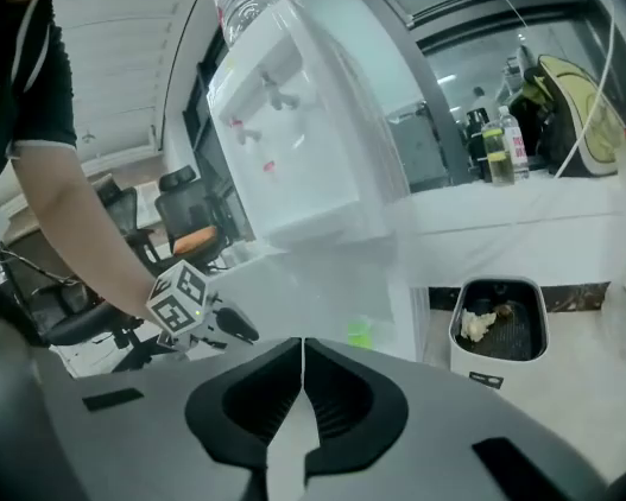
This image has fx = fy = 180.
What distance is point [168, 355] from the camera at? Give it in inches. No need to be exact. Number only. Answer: 25
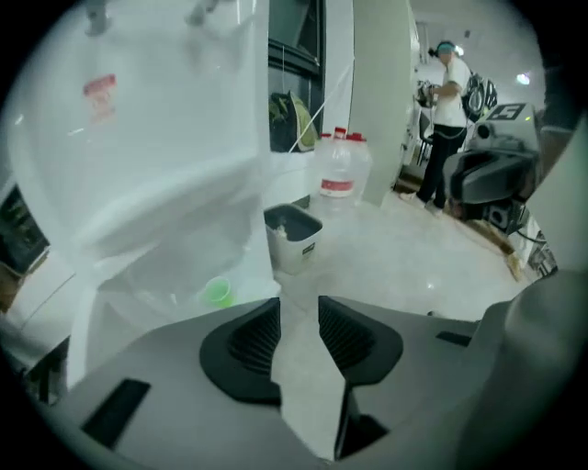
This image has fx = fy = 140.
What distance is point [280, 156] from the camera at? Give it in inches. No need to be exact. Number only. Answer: 25
